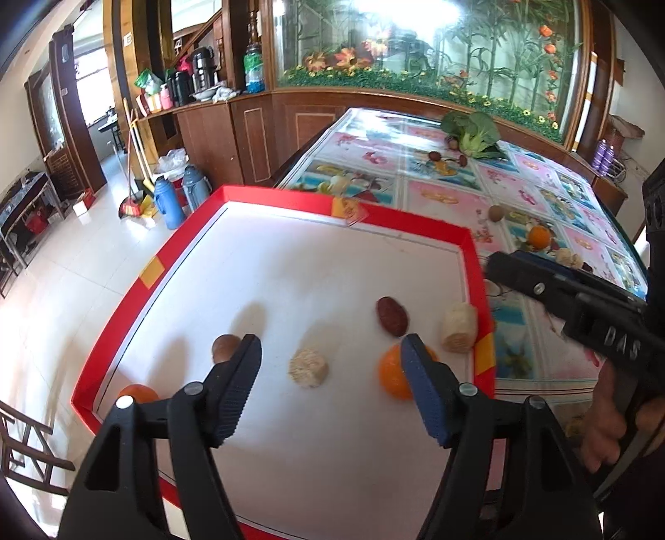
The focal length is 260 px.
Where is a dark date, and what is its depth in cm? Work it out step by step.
Position in the image: (391, 316)
Opposite edges: (379, 324), (405, 308)
Size in pixels = √((405 - 379)² + (324 - 308)²) = 31 px
True size ≈ 2.0 cm
Distance = focal length × true size / size in pixels = 260 × 2.0 / 31 = 16.8 cm
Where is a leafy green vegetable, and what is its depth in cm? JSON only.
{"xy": [473, 131], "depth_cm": 39.7}
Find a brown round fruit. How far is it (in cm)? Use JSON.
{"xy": [225, 347], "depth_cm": 13.7}
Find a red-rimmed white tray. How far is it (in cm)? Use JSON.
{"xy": [398, 218], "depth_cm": 23.0}
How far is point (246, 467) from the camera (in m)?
0.109
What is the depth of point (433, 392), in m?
0.072
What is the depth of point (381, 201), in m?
0.301
